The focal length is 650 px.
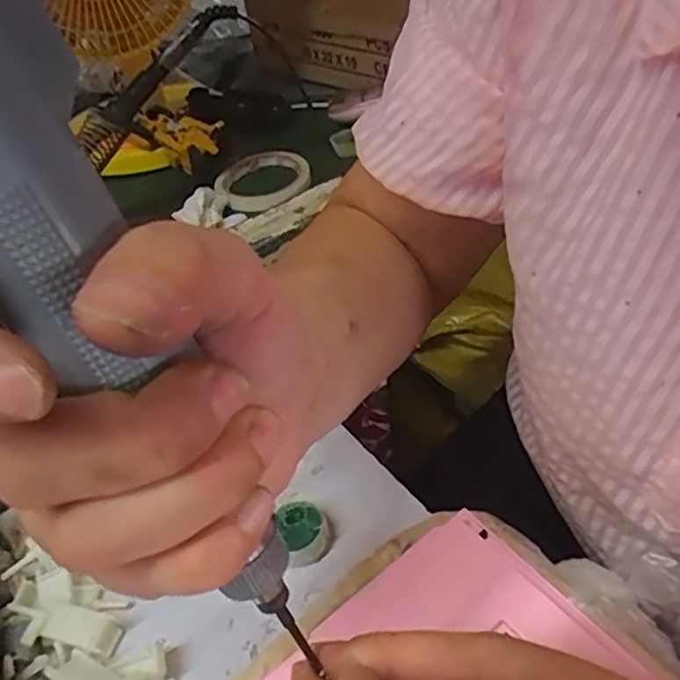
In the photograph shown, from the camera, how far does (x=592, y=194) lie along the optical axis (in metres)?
0.250

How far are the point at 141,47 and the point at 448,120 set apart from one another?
1.613 feet

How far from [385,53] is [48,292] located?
69.7 cm

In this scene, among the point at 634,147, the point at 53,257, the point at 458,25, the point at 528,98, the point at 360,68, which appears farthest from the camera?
the point at 360,68

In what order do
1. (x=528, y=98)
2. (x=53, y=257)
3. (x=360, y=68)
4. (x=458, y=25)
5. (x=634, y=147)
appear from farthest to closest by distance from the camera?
(x=360, y=68) → (x=458, y=25) → (x=528, y=98) → (x=634, y=147) → (x=53, y=257)

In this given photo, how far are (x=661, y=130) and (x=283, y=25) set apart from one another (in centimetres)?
70.5

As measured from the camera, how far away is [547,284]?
0.893ft

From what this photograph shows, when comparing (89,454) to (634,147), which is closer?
(89,454)

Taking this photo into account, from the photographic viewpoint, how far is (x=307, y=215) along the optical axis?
23.22 inches

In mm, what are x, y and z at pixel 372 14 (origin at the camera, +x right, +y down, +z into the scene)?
(34, -348, 698)

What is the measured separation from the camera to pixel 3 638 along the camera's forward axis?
0.328 meters

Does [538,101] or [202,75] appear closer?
[538,101]

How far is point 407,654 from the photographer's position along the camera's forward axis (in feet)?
0.649

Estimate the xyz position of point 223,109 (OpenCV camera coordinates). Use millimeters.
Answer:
(-131, -259, 735)

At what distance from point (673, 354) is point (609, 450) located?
0.057 meters

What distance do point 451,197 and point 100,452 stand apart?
9.09 inches

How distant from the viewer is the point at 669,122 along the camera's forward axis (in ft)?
0.705

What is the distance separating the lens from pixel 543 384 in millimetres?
307

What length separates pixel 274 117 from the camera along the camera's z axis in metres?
0.754

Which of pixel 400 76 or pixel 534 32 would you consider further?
pixel 400 76

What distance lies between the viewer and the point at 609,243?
0.798ft

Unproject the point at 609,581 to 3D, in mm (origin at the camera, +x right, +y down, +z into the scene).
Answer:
(126, 113, 305)

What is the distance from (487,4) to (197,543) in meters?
0.235
